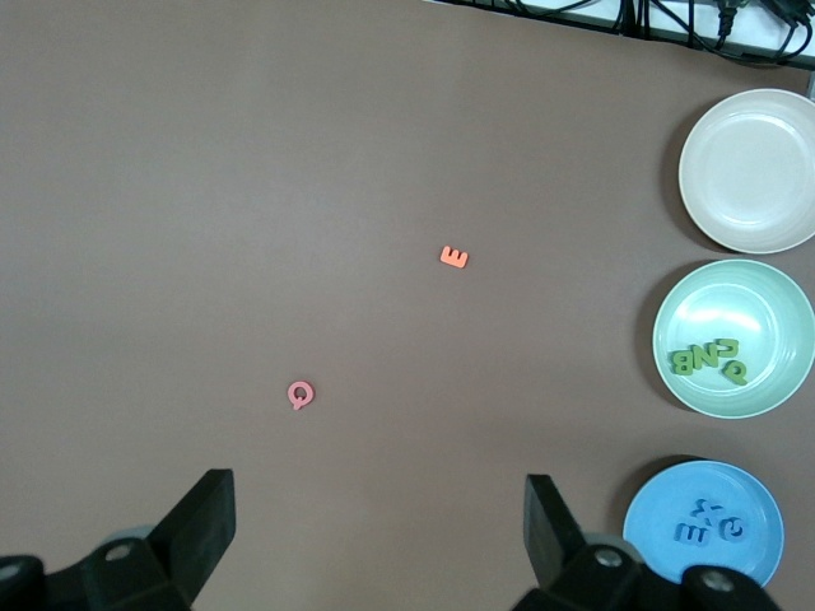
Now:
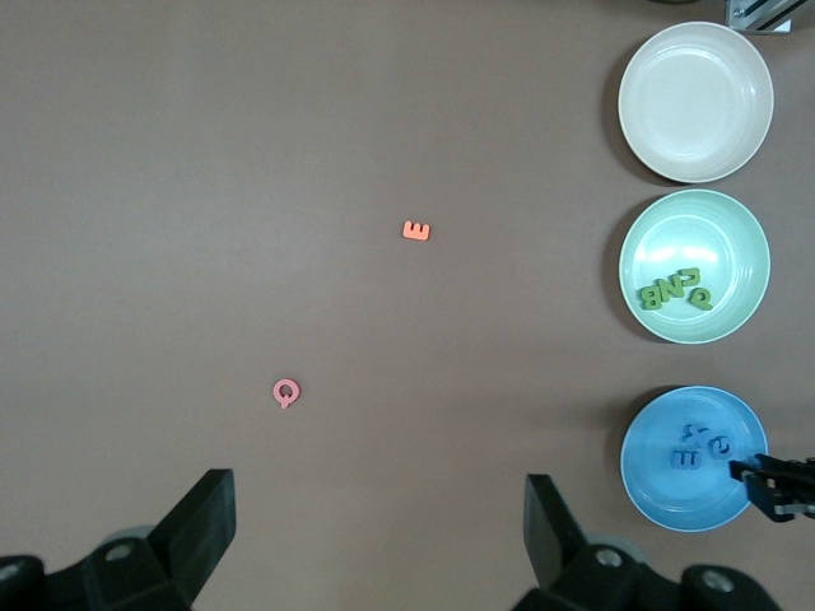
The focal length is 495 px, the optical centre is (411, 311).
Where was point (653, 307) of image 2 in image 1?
[684, 372]
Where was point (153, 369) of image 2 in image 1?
[178, 350]
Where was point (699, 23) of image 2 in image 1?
[778, 91]
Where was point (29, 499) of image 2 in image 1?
[44, 453]
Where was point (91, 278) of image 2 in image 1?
[135, 253]
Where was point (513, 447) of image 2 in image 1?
[516, 489]
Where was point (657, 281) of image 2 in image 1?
[692, 347]
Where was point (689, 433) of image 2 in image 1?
[701, 508]
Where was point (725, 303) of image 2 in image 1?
[760, 381]
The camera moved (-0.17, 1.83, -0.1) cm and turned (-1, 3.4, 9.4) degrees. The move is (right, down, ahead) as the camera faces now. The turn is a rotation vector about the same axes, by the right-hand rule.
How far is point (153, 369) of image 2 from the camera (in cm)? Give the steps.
Match in image 1: (178, 350)
Lens distortion: small
Corrected for the turn = (178, 350) rotated by (1, -3.4, -9.4) degrees = (151, 383)
Shift in y = 383 - 369 = 14 px
Pixels from centre = 383 - 311 = 72 px
Depth = (focal length * move down - pixels from centre * move ahead) / shift = (495 * 1.83 - 72 * (-0.1)) / 14 = (905.85 - (-7.2)) / 14 = 913.05 / 14 = 65.2 cm
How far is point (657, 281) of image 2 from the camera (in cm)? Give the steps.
Match in image 1: (692, 347)
Lens distortion: small
Corrected for the turn = (692, 347) rotated by (1, -3.4, -9.4) degrees = (656, 295)
Shift in y = 295 - 281 = 14 px
Pixels from centre = 295 - 311 = -16 px
Depth = (focal length * move down - pixels from centre * move ahead) / shift = (495 * 1.83 - (-16) * (-0.1)) / 14 = (905.85 - 1.6) / 14 = 904.25 / 14 = 64.6 cm
